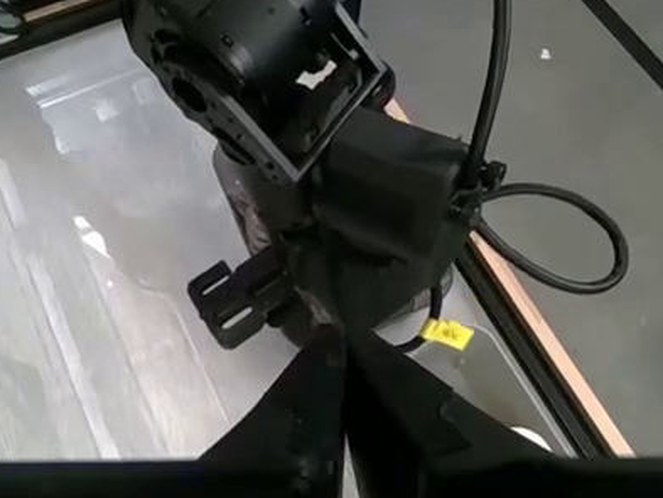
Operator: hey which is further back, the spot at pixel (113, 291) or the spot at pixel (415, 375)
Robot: My answer is the spot at pixel (113, 291).
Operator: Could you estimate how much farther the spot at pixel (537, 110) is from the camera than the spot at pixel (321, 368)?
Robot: About 156.7 cm further away.
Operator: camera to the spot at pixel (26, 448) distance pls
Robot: 43.0 cm.
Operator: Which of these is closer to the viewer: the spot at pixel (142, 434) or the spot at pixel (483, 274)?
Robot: The spot at pixel (142, 434) is nearer.
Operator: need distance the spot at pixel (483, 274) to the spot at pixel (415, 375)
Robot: Somewhere around 45.5 cm.
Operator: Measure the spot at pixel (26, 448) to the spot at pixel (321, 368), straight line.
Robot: Looks like 45.1 cm.
